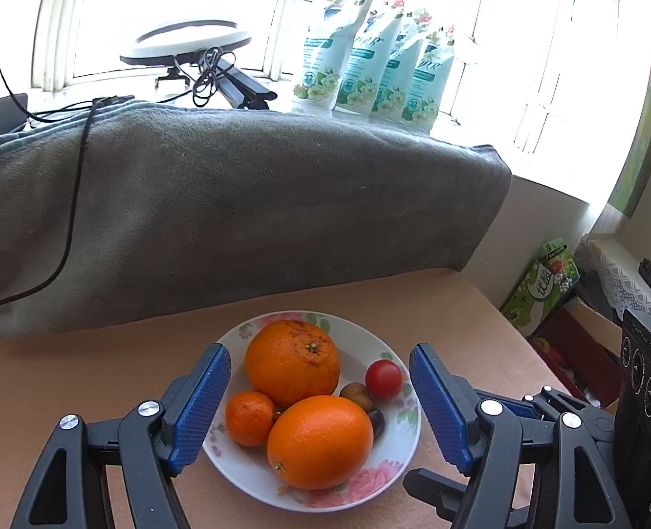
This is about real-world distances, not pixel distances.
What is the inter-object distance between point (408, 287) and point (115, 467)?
0.377 m

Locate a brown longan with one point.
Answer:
(357, 394)

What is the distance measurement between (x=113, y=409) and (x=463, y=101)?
5.164 feet

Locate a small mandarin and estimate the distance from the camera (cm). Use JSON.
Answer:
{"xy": [250, 419], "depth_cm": 17.5}

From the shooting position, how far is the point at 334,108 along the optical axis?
41.2 cm

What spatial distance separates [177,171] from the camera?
0.179m

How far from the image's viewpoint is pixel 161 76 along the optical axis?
41.2 cm

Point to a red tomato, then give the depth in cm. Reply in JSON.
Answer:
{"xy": [383, 379], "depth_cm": 22.4}

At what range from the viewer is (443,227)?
366 mm

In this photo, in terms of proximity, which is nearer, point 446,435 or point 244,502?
point 446,435

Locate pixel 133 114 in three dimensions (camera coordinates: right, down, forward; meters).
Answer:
(-0.133, -0.105, 0.159)

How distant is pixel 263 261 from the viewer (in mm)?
270

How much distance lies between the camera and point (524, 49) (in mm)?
1062

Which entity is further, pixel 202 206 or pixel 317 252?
pixel 317 252

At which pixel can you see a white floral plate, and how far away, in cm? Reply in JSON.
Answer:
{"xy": [395, 462], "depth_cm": 18.2}

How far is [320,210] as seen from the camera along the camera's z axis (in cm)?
26.3

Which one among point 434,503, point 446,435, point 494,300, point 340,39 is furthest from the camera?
point 494,300

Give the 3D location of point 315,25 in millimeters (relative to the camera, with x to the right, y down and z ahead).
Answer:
(-12, -351, 338)

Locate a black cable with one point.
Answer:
[77,178]

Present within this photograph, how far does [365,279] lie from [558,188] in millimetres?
521

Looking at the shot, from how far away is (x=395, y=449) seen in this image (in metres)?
0.193

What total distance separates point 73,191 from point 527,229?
27.74 inches
